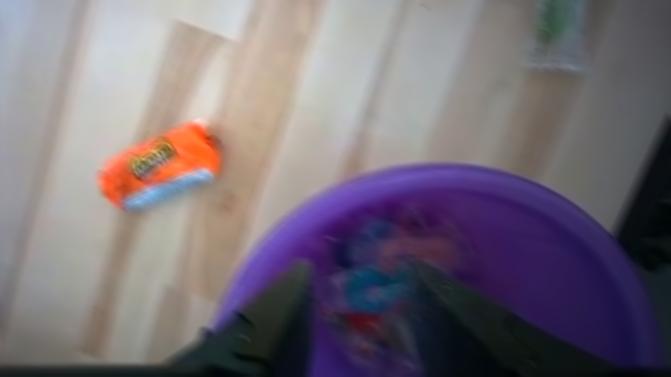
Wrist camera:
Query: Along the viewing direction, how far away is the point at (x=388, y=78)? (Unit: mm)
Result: 269 millimetres.
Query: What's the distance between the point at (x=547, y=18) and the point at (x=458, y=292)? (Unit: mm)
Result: Somewhere around 243 millimetres.
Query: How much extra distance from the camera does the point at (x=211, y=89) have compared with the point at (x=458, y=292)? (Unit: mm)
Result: The point at (x=211, y=89) is 182 millimetres farther back.
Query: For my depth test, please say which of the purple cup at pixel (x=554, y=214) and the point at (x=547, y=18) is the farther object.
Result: The point at (x=547, y=18) is the farther one.
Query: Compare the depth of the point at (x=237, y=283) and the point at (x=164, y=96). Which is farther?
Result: The point at (x=164, y=96), it's more distant.
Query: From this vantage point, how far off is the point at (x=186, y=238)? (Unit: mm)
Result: Around 278 millimetres.
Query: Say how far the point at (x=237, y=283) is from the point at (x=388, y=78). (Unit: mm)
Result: Estimated: 174 millimetres.
